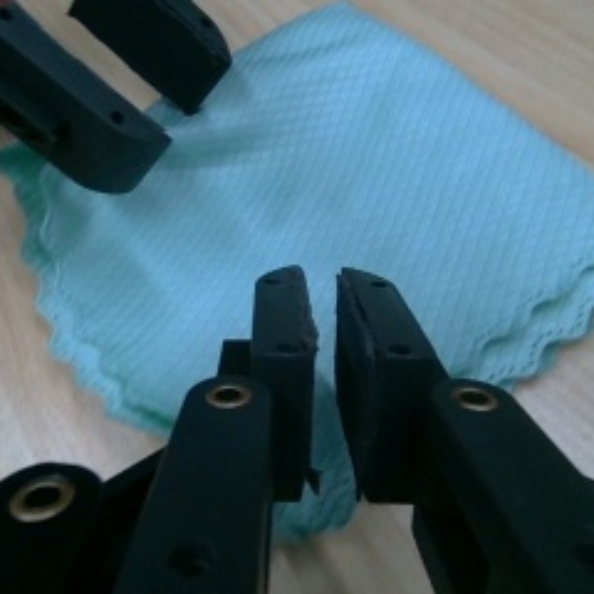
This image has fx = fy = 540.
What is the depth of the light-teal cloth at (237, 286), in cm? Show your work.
Real size ≈ 12.9 cm
Opposite edges: (99, 392), (486, 96)
Size in pixels = √((486 − 99)² + (392 − 96)²) = 487 px
Depth = focal length × real size / size in pixels = 540 × 12.9 / 487 = 14.3 cm
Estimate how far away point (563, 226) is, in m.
0.133
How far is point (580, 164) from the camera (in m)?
0.141
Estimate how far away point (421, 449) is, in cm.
7.1
